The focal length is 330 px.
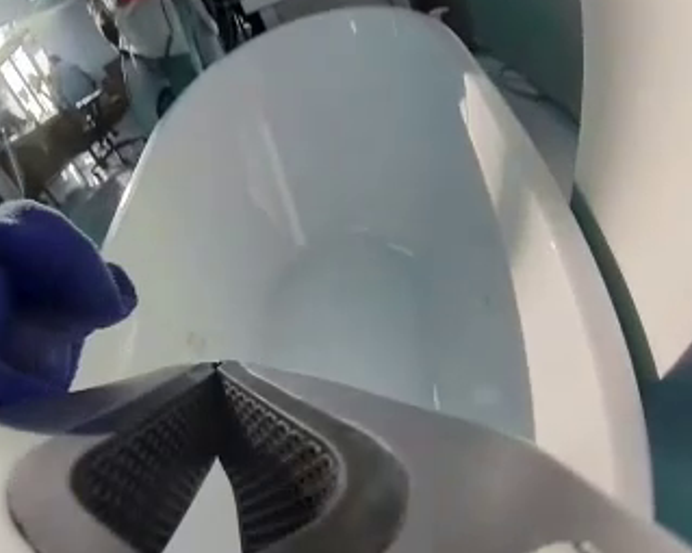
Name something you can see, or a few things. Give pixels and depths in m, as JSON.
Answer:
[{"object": "cloth", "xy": [14, 300], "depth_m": 0.092}]

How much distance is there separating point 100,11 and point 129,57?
26.0 centimetres

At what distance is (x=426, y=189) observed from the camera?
0.736 meters

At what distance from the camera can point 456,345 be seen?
687 mm

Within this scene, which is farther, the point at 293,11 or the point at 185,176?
the point at 293,11

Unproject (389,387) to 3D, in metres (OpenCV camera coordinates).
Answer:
(0.090, 0.217, 0.680)

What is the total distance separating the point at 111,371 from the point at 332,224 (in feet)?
2.106

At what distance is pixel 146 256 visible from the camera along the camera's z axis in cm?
49.4

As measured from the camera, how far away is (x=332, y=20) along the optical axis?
0.671m

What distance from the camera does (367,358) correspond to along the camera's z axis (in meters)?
0.721

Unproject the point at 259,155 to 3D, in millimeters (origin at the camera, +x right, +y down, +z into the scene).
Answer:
(-196, -288, 728)

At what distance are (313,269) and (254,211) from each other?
222mm

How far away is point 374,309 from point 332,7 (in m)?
0.896

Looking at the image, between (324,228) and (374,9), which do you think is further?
(324,228)

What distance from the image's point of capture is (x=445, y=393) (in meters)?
0.645

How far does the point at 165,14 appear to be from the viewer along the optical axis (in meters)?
0.917

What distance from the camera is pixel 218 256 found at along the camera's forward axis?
67.2 cm

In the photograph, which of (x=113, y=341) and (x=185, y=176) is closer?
(x=113, y=341)
